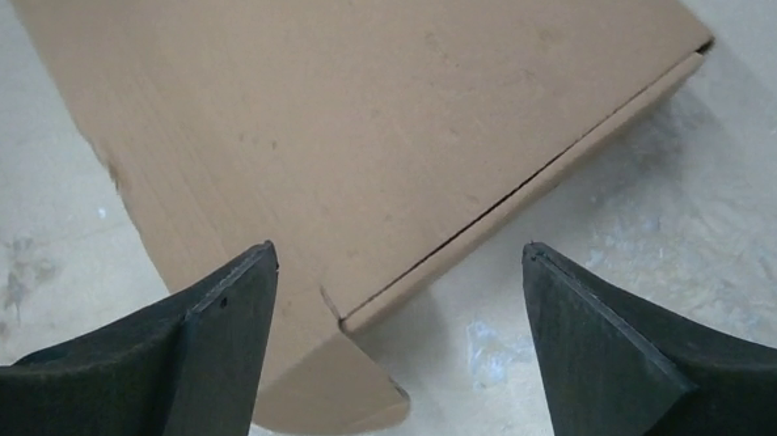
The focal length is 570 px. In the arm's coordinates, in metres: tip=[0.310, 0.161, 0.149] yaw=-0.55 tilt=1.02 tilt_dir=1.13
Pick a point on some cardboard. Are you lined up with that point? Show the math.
Cardboard: pixel (353, 32)
Spot straight below the gripper: (438, 243)
Gap right in the picture ≈ -0.036 m
Gap up in the picture ≈ 0.091 m
Picture right, in the arm's axes = (cos(yaw), sin(yaw)) = (cos(-0.55), sin(-0.55)) = (0.853, -0.523)
Picture up, in the arm's axes = (-sin(yaw), cos(yaw)) = (0.523, 0.853)
Move = gap right × picture right + gap up × picture up = -0.036 × (0.853, -0.523) + 0.091 × (0.523, 0.853) = (0.017, 0.096) m
Goal = tip + move = (0.310, 0.161) + (0.017, 0.096) = (0.327, 0.257) m
Distance to move = √(0.017² + 0.096²) = 0.097 m
Lined up (within 0.02 m)? 0.097 ≥ 0.02, so no
